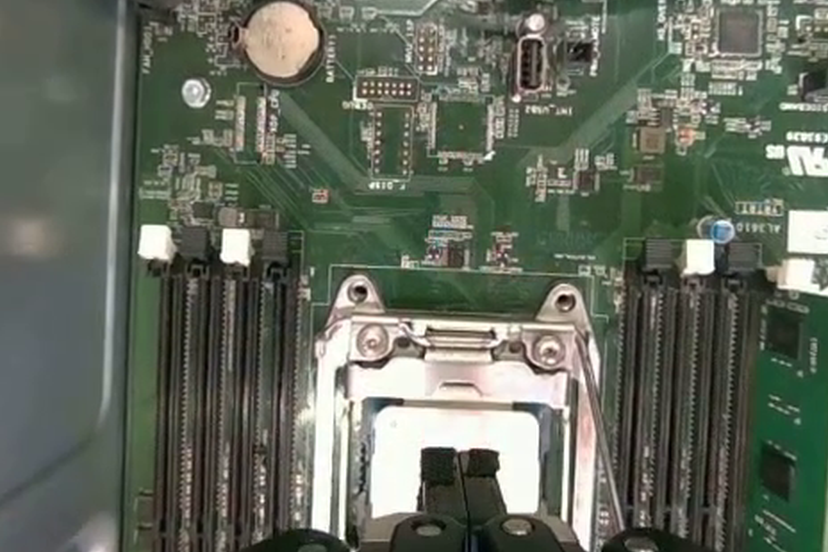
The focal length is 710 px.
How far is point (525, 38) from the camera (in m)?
0.178
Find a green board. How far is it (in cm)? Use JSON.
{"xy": [402, 168], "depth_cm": 19.1}
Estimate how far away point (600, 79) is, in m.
0.191
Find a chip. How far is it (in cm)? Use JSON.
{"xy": [739, 25], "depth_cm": 19.0}
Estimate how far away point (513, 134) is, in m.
0.191
